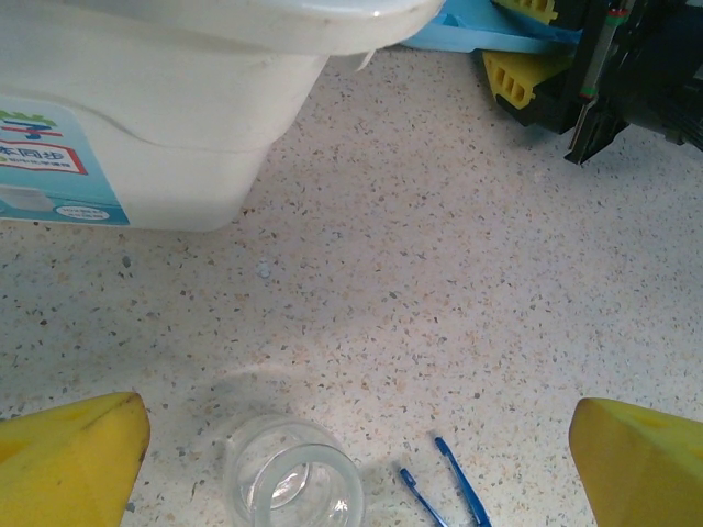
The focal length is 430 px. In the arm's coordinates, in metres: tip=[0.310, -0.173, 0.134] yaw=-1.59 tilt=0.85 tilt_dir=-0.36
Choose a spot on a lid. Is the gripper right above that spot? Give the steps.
Lid: pixel (291, 26)
Going straight down, the gripper lands at: (265, 410)
Error right in the image: about -0.028 m, ignoring height (the point only appears right of the landing spot because of the viewpoint)
Error up in the image: about 0.051 m
Image right, in the arm's axes = (cos(yaw), sin(yaw)) = (cos(-1.59), sin(-1.59)) = (-0.019, -1.000)
Image up, in the arm's axes = (-sin(yaw), cos(yaw)) = (1.000, -0.019)
Move = error right * image right + error up * image up = -0.028 * (-0.019, -1.000) + 0.051 * (1.000, -0.019) = (0.052, 0.027) m
Target = tip + move = (0.310, -0.173) + (0.052, 0.027) = (0.362, -0.146) m
Distance to move = sqrt(0.052^2 + 0.027^2) = 0.059 m
Lined up (within 0.02 m)? 0.059 >= 0.02, so no
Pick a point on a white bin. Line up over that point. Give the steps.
White bin: pixel (145, 109)
Going straight down, the gripper lands at: (265, 410)
Error right in the image: about -0.051 m
Error up in the image: about 0.066 m
Image right, in the arm's axes = (cos(yaw), sin(yaw)) = (cos(-1.59), sin(-1.59)) = (-0.019, -1.000)
Image up, in the arm's axes = (-sin(yaw), cos(yaw)) = (1.000, -0.019)
Move = error right * image right + error up * image up = -0.051 * (-0.019, -1.000) + 0.066 * (1.000, -0.019) = (0.067, 0.050) m
Target = tip + move = (0.310, -0.173) + (0.067, 0.050) = (0.377, -0.123) m
Distance to move = sqrt(0.067^2 + 0.050^2) = 0.084 m
Lined up to begin with (within 0.02 m)? 0.084 >= 0.02, so no
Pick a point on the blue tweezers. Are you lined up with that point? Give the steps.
Blue tweezers: pixel (477, 509)
Going straight down, the gripper lands at: (265, 410)
Error right in the image: about 0.110 m
Error up in the image: about -0.049 m
Image right, in the arm's axes = (cos(yaw), sin(yaw)) = (cos(-1.59), sin(-1.59)) = (-0.019, -1.000)
Image up, in the arm's axes = (-sin(yaw), cos(yaw)) = (1.000, -0.019)
Move = error right * image right + error up * image up = 0.110 * (-0.019, -1.000) + (-0.049) * (1.000, -0.019) = (-0.051, -0.109) m
Target = tip + move = (0.310, -0.173) + (-0.051, -0.109) = (0.259, -0.282) m
Distance to move = sqrt((-0.051)^2 + (-0.109)^2) = 0.120 m
Lined up (within 0.02 m)? 0.120 >= 0.02, so no
